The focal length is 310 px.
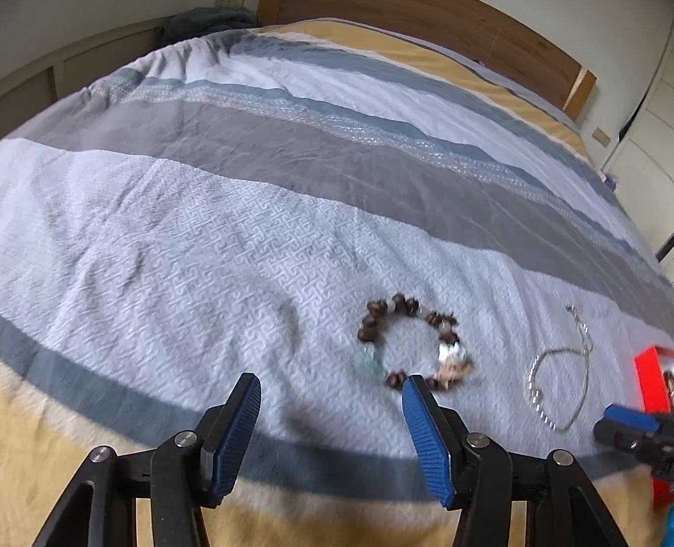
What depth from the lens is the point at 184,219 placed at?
18.8cm

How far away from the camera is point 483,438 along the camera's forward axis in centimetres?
6.9

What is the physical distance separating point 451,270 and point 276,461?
0.180m

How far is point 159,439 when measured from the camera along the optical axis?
10.0 cm

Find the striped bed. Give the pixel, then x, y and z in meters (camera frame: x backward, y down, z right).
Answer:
(235, 201), at (-0.212, -0.054, -0.074)

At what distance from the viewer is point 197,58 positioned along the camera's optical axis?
49.0cm

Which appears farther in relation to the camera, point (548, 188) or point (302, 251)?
point (548, 188)

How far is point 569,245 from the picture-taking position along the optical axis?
1.035 ft

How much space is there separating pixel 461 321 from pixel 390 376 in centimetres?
7.2

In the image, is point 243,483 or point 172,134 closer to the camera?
point 243,483

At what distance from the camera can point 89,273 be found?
138mm

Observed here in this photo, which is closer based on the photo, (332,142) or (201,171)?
(201,171)

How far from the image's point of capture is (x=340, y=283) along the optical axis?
0.614 feet

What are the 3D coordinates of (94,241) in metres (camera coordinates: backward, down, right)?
(-0.153, -0.025, -0.157)

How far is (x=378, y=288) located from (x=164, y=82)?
48.9 centimetres

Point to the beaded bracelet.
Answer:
(412, 343)

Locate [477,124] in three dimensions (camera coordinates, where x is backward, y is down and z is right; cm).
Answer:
(-56.3, -33.2, 30.6)

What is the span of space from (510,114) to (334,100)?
86.9 centimetres

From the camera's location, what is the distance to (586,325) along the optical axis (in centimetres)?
22.8
